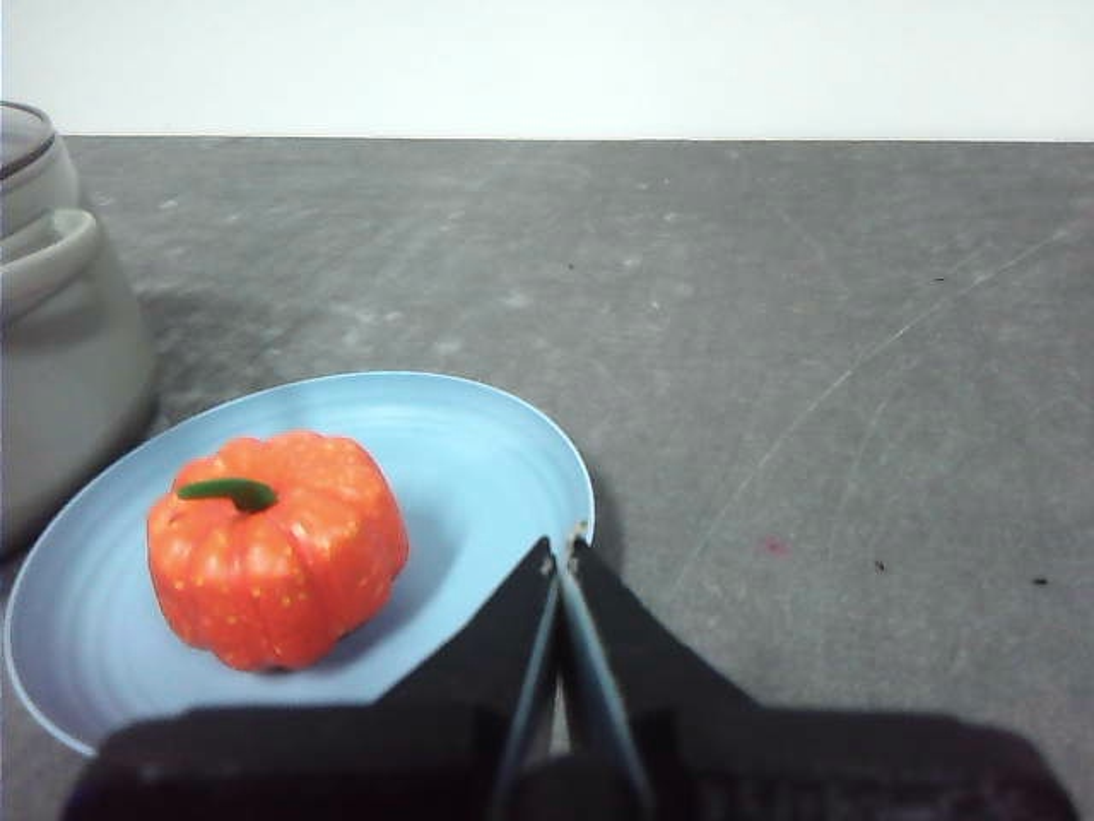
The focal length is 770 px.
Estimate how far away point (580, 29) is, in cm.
70.2
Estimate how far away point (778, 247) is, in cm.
51.0
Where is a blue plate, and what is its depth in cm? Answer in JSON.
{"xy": [479, 454], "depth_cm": 33.7}
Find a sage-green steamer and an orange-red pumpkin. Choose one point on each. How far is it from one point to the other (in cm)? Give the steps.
Sage-green steamer: pixel (52, 341), depth ≈ 28.1 cm
Orange-red pumpkin: pixel (274, 546), depth ≈ 22.9 cm
Gap in the image plane ≈ 11.9 cm
Depth gap = 28.1 − 22.9 = 5.2 cm
Total distance = √(gap in the image plane² + depth gap²) = √(11.9² + 5.2²) = 13.0 cm
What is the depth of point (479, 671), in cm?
8.5
